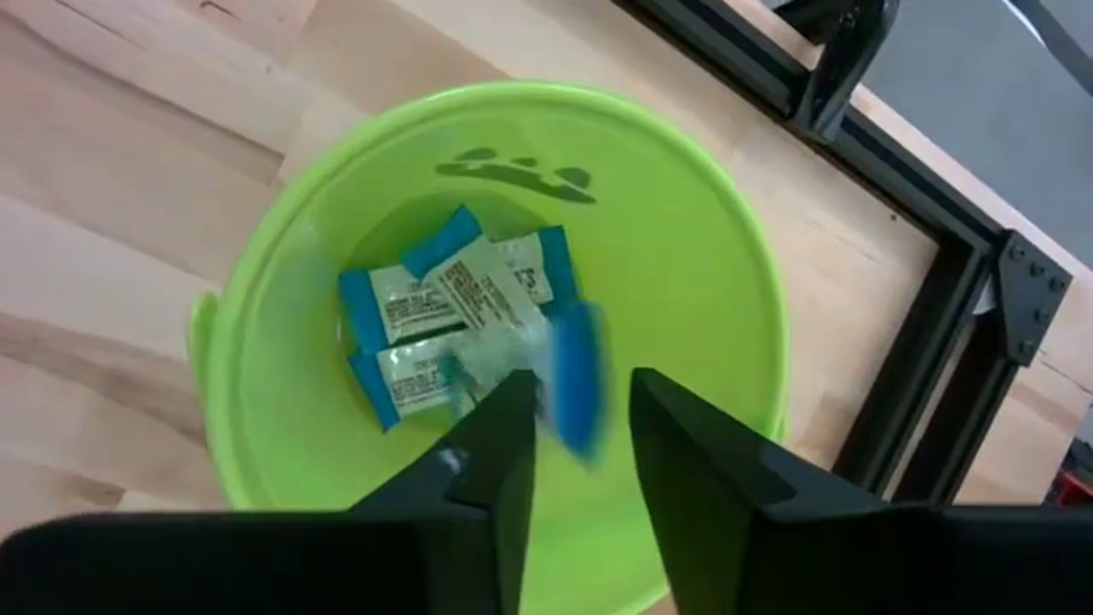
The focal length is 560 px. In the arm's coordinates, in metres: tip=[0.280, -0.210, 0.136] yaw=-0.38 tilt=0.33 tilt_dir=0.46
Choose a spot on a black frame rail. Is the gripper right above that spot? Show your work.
Black frame rail: at (987, 262)
Where the gripper would land: (506, 317)
Gap right in the image ≈ 0.274 m
Gap up in the image ≈ 0.019 m
Image right, in the arm's axes = (cos(yaw), sin(yaw)) = (cos(-0.38), sin(-0.38)) = (0.929, -0.371)
Image up, in the arm's axes = (-sin(yaw), cos(yaw)) = (0.371, 0.929)
Move = gap right × image right + gap up × image up = 0.274 × (0.929, -0.371) + 0.019 × (0.371, 0.929) = (0.262, -0.084) m
New position = tip + move = (0.280, -0.210) + (0.262, -0.084) = (0.542, -0.294) m
Distance to move = √(0.262² + (-0.084)²) = 0.275 m
Lined up (within 0.02 m)? 0.275 ≥ 0.02, so no
